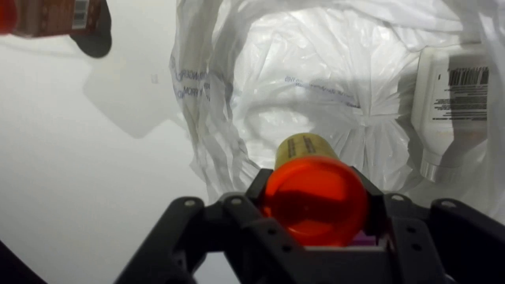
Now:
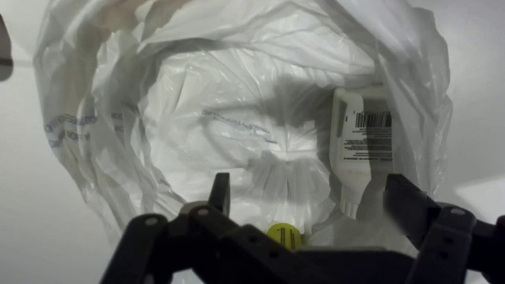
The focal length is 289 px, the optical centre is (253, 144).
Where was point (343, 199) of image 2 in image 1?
[426, 162]
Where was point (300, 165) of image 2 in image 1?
[380, 130]
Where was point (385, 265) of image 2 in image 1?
on the gripper
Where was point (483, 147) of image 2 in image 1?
out of view
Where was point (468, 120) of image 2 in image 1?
out of view
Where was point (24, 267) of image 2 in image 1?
[105, 232]
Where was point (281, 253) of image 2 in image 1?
on the gripper
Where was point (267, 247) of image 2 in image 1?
on the gripper
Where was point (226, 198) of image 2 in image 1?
on the gripper
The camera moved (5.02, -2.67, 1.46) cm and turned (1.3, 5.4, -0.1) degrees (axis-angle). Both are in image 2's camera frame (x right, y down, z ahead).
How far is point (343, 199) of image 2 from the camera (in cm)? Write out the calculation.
Match in image 1: (426, 162)
Lens distortion: small
Corrected for the turn = (426, 162) rotated by (-1.3, -5.4, 0.1) degrees = (391, 168)
Parallax in x = 391 - 343 = 48 px
Pixels from centre = 391 - 253 = 138 px
Depth = (focal length · move right - pixels from centre · move ahead) / parallax = (289 · 5.02 - 138 · 1.46) / 48 = (1450.78 - 201.48) / 48 = 1249.3 / 48 = 26.0 cm
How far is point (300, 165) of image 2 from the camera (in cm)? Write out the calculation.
Match in image 1: (380, 130)
Lens distortion: small
Corrected for the turn = (380, 130) rotated by (-1.3, -5.4, 0.1) degrees = (349, 137)
Parallax in x = 349 - 300 = 49 px
Pixels from centre = 349 - 253 = 96 px
Depth = (focal length · move right - pixels from centre · move ahead) / parallax = (289 · 5.02 - 96 · 1.46) / 49 = (1450.78 - 140.16) / 49 = 1310.62 / 49 = 26.7 cm
